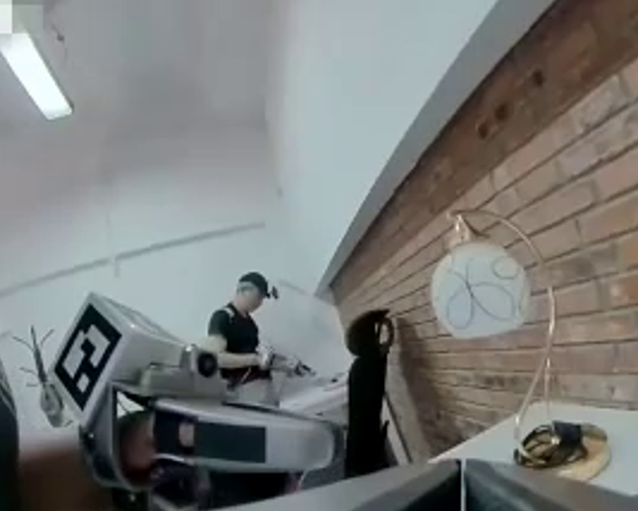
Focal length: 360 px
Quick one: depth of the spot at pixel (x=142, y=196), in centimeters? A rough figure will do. ~311 centimeters
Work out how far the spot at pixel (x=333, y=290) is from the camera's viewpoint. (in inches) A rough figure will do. ~109 inches
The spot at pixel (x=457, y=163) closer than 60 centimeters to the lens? no
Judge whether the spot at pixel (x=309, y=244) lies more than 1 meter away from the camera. yes
